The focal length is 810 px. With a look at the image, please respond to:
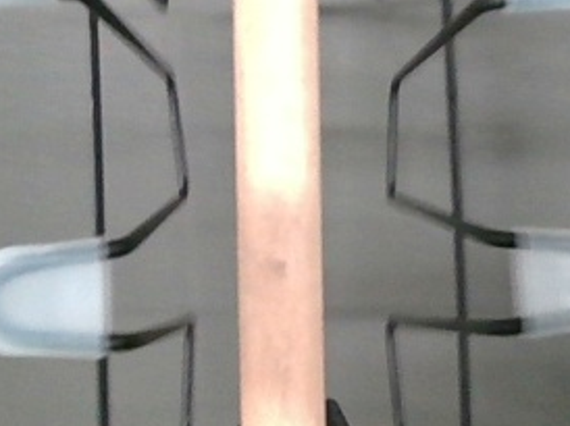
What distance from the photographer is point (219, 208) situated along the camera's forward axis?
1.308 feet

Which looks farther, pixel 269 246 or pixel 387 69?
pixel 387 69

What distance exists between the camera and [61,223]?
407mm

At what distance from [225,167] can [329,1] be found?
0.310ft

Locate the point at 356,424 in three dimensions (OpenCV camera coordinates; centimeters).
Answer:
(3.6, 10.5, 40.5)

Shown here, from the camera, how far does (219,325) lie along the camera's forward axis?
407 millimetres

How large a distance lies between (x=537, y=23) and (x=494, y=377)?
0.572 feet

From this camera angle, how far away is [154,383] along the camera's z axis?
1.356ft

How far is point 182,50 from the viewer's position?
0.390 m

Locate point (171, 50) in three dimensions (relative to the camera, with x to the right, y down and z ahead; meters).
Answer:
(-0.054, -0.079, 0.391)

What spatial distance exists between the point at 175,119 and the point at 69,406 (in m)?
0.155

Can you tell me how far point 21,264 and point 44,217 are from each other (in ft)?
0.910

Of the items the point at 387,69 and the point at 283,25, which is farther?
the point at 387,69

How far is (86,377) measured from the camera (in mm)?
416

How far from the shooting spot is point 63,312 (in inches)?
5.50

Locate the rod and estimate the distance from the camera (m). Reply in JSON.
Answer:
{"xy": [277, 82], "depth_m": 0.131}

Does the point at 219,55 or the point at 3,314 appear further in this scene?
the point at 219,55

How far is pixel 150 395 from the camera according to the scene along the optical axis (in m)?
0.414
